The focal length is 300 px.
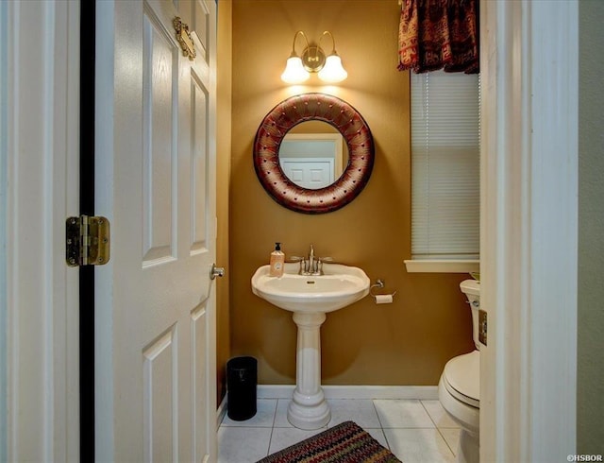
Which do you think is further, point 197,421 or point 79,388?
point 197,421

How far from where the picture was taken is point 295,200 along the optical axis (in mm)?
1873

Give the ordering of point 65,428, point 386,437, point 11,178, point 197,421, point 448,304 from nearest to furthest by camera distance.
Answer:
point 11,178
point 65,428
point 197,421
point 386,437
point 448,304

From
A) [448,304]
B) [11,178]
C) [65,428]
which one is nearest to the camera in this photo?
[11,178]

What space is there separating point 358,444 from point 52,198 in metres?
1.64

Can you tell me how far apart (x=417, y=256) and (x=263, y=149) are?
3.83 ft

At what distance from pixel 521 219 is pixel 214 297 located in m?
1.07

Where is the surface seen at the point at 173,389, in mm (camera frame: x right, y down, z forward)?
(-368, 452, 870)

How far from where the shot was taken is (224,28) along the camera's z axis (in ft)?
5.76

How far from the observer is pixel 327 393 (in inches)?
74.5

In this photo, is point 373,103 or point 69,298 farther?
point 373,103

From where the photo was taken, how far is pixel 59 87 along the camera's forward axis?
19.3 inches

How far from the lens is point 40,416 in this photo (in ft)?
1.52

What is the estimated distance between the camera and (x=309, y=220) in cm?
191

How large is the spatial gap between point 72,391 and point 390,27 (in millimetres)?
2285

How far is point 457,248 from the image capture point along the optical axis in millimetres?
1904

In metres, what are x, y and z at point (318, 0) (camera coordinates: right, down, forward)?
(0.10, -1.44, 1.90)

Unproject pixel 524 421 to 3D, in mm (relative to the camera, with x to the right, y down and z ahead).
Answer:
(334, 286, 458)

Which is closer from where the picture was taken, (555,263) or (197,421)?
(555,263)

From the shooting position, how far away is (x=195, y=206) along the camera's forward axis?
1.02 metres

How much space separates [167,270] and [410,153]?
161cm

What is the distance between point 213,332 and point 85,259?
0.77 meters

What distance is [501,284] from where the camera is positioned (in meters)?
0.49
